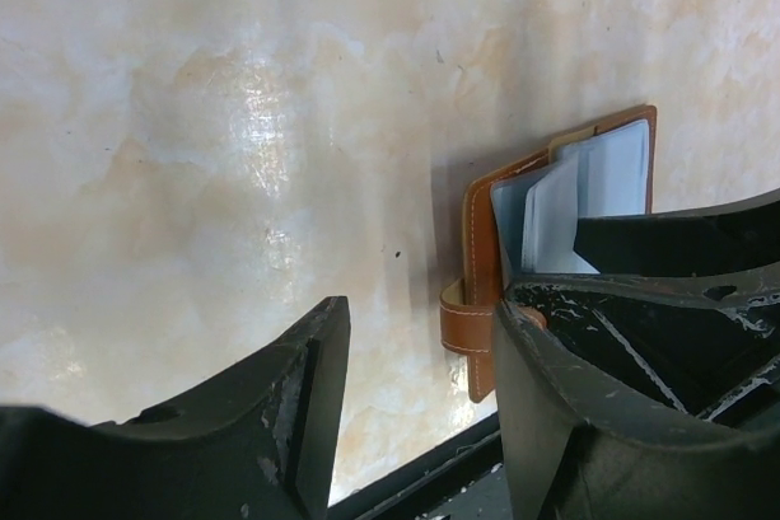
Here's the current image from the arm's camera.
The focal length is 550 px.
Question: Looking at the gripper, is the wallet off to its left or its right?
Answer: right

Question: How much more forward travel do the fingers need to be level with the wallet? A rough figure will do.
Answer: 5 cm

